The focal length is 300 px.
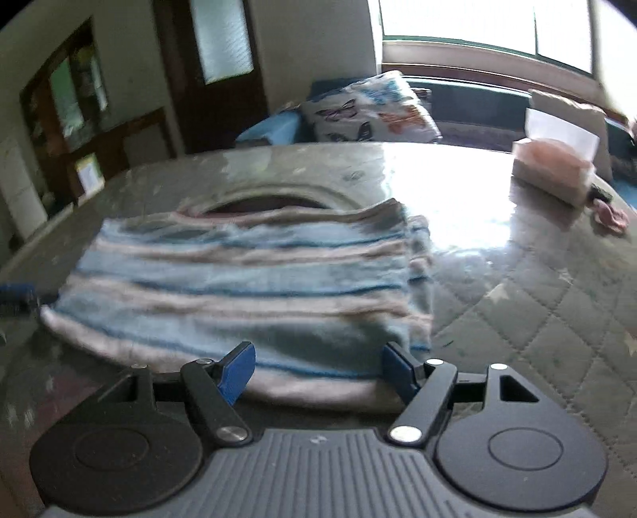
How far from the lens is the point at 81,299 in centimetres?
25.4

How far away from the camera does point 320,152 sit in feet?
1.63

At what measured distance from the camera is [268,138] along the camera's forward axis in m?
1.20

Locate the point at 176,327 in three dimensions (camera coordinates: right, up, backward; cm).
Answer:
(-11.5, -4.1, -21.8)

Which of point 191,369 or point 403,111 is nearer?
point 191,369

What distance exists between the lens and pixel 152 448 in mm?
46

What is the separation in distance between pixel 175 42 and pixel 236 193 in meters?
2.48

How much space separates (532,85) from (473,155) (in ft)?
6.80

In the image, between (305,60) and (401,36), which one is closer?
(305,60)

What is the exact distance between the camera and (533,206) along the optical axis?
29.6 cm

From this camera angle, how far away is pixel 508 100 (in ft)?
4.10

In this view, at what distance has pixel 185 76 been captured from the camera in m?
1.94

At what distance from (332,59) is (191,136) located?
139.0cm

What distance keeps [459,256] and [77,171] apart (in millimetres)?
4821

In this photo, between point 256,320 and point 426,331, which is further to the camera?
point 256,320

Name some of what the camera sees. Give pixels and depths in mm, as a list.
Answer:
- pale box (553, 175): 295 mm

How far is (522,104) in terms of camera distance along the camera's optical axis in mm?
1228

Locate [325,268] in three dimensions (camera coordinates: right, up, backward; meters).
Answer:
(0.006, 0.006, -0.249)
